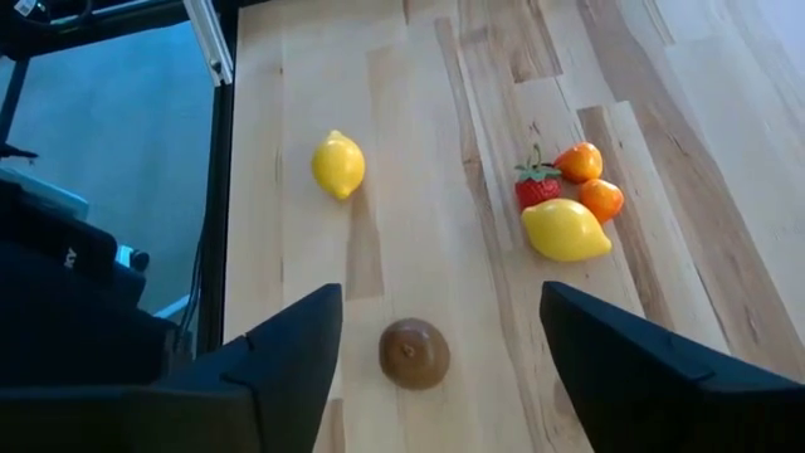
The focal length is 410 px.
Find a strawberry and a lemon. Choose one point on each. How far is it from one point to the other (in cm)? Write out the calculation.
Strawberry: at (537, 189), depth ≈ 29.8 cm
Lemon: at (337, 164), depth ≈ 32.1 cm
Offset in the image plane ≈ 15.2 cm
Depth offset = 32.1 - 29.8 = 2.3 cm
Distance = √(offset in the image plane² + depth offset²) = √(15.2² + 2.3²) = 15.4 cm
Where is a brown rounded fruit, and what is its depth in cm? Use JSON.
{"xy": [415, 352], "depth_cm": 26.4}
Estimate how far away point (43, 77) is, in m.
1.742
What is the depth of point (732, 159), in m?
0.310
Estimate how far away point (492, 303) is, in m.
0.298
